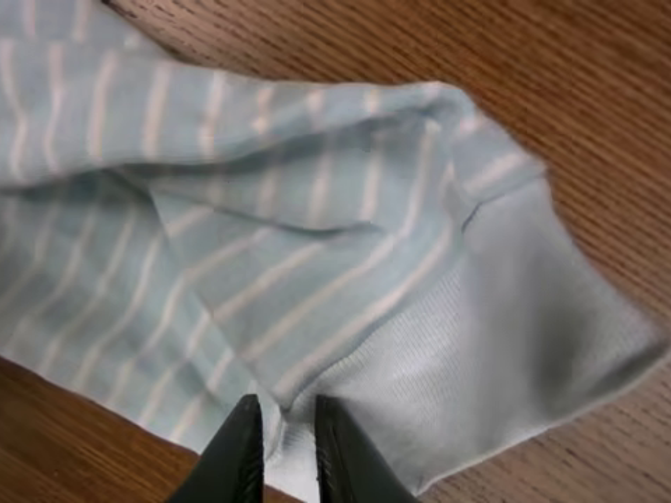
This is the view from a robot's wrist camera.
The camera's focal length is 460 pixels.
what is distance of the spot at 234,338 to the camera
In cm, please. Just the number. 11.2
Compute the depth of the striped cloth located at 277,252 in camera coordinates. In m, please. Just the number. 0.108
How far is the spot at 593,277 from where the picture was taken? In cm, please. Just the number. 11.0
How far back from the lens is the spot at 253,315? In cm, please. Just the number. 11.0
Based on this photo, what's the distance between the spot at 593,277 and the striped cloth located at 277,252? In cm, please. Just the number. 7.4
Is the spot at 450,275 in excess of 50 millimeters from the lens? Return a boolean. True
